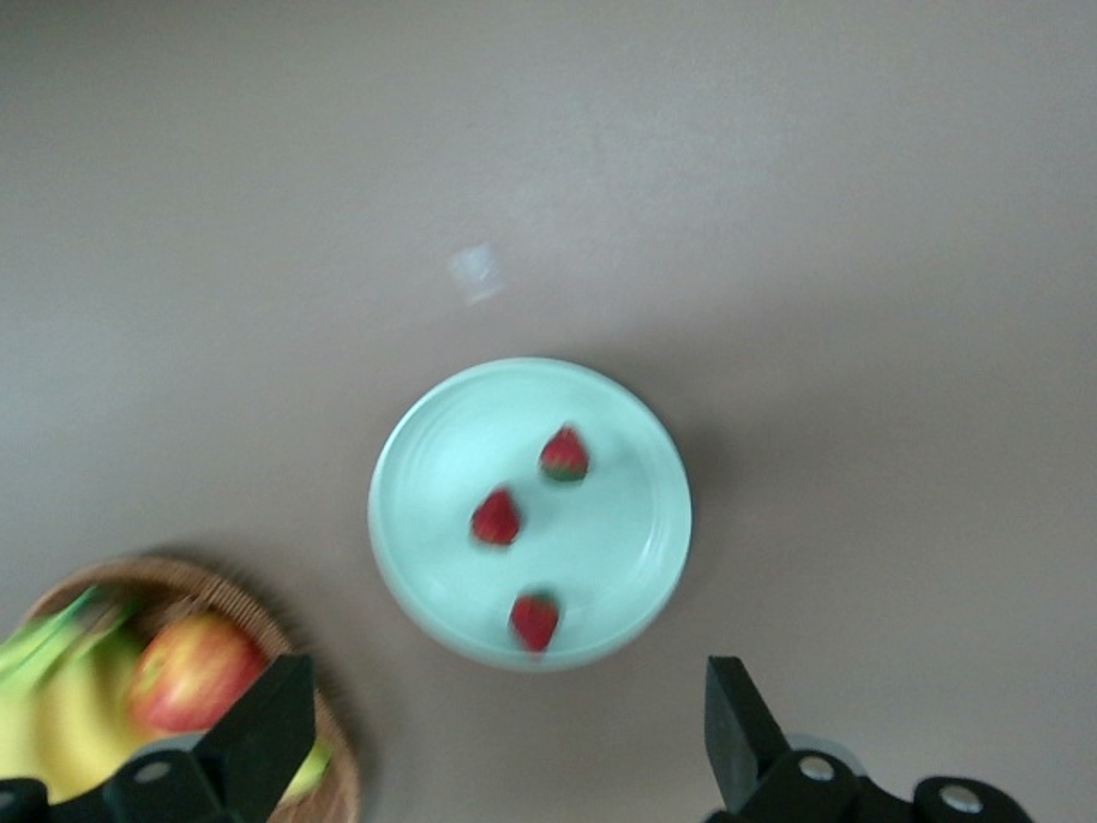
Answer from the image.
Prompt: Judging by true size rather than image size, which is smaller: the red strawberry at pixel (497,523) or the round mint-green plate at pixel (604,539)?
A) the round mint-green plate B) the red strawberry
Response: B)

Prompt: To bring the round mint-green plate at pixel (604,539) to the wicker basket at pixel (173,587), is the motion to the right or to the left in the image?
A) left B) right
Response: A)

Prompt: Does the wicker basket at pixel (173,587) appear to the left or to the right of the red strawberry at pixel (497,523) in the frame?
A) left B) right
Response: A)

